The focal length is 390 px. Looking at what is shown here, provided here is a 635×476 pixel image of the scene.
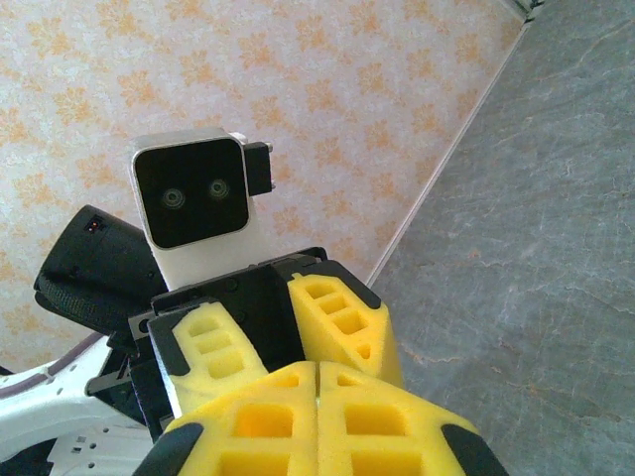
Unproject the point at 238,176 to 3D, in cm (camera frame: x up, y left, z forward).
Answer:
(2.5, 3.5, 16.3)

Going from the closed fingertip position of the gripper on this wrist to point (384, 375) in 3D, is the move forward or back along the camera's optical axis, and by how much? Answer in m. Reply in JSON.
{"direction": "forward", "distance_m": 0.018}

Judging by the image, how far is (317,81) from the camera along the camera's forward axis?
25.16 inches

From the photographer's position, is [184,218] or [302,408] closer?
[302,408]

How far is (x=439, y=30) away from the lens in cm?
66.2

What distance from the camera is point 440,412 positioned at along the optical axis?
0.068m

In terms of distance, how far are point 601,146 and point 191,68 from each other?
0.548m

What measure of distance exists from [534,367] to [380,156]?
446 millimetres

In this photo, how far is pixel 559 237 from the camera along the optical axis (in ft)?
1.284

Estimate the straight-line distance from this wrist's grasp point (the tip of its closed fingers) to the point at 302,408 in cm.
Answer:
2.5

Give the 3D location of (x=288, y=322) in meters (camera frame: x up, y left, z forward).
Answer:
(-0.039, 0.015, 0.170)

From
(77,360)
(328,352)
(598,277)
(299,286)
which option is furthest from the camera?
(598,277)

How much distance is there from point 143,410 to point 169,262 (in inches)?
2.37

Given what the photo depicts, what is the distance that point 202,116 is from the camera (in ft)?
2.006

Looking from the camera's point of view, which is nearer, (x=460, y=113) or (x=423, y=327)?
(x=423, y=327)

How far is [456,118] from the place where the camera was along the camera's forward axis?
2.348ft

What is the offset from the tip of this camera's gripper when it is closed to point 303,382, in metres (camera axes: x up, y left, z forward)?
(0.005, 0.004, -0.014)

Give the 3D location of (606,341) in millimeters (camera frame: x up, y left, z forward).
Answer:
(-87, -231, 311)

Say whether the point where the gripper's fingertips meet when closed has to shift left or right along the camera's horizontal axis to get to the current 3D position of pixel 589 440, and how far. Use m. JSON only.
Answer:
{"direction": "right", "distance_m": 0.203}

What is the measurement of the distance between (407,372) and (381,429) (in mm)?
448

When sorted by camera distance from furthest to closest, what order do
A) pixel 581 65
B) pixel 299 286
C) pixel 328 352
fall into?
pixel 581 65 > pixel 299 286 > pixel 328 352

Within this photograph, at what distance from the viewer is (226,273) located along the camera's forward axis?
174 mm

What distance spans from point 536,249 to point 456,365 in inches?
5.99

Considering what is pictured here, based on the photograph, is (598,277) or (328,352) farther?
(598,277)

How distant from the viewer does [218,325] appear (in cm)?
13.2

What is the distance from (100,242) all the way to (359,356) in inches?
6.47

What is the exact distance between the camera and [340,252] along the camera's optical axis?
2.410 feet
